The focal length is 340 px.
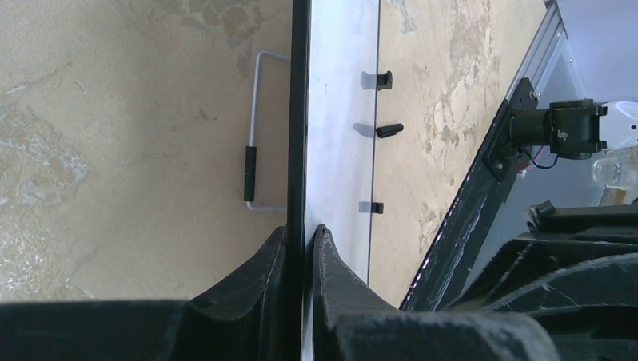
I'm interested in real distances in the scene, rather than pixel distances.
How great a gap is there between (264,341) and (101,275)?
0.836ft

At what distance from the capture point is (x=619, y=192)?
97.9 cm

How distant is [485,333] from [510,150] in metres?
0.665

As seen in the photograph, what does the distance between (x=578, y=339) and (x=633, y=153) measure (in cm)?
99.9

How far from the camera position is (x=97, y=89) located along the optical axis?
0.258 m

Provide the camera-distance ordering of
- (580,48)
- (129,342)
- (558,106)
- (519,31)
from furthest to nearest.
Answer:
(580,48), (519,31), (558,106), (129,342)

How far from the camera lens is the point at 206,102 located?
0.307 meters

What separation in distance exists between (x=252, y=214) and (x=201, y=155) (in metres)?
0.076

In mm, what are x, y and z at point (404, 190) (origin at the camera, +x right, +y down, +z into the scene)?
(118, 14, 473)

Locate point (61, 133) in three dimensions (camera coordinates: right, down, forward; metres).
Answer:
(-0.187, -0.034, 0.248)

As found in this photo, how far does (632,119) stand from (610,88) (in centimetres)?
41.8

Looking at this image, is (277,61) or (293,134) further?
(277,61)

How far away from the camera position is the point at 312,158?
0.122 m

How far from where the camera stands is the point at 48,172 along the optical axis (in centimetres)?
24.5

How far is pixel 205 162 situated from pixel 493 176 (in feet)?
1.639

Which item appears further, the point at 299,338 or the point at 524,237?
the point at 524,237

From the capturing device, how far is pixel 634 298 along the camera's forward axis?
138 millimetres

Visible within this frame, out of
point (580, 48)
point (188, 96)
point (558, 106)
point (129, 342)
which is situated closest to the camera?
point (129, 342)

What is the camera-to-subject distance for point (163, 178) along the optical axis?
0.291 metres

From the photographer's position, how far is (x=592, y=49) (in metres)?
0.719

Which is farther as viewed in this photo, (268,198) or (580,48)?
(580,48)

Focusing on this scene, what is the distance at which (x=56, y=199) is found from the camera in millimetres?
249

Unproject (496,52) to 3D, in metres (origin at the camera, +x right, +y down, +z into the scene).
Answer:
(0.305, -0.220, 0.583)
